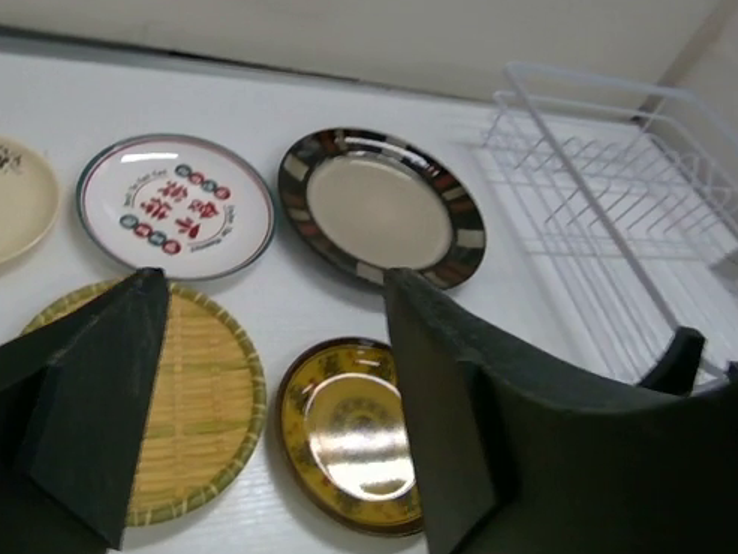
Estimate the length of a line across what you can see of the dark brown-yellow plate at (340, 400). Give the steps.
Actual size ≈ 13.8 cm
Edge pixels: (325, 341), (361, 531)
Size in the image = √((361 − 325)² + (531 − 341)²) = 193 px
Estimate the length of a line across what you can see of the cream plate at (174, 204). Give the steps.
Actual size ≈ 17.4 cm
Edge pixels: (78, 207), (271, 207)
Size in the image = 271 − 78 = 193 px
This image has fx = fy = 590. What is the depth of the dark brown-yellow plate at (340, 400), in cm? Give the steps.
Depth = focal length × actual size / size in the image = 590 × 13.8 / 193 = 42.2 cm
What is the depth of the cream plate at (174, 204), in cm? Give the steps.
Depth = focal length × actual size / size in the image = 590 × 17.4 / 193 = 53.2 cm
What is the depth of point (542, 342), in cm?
55.8
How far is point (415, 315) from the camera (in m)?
0.115
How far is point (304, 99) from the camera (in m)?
0.716
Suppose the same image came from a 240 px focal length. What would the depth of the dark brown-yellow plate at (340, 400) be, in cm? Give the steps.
Depth = focal length × actual size / size in the image = 240 × 13.8 / 193 = 17.2 cm
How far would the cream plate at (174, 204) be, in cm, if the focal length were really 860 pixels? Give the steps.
Depth = focal length × actual size / size in the image = 860 × 17.4 / 193 = 77.5 cm
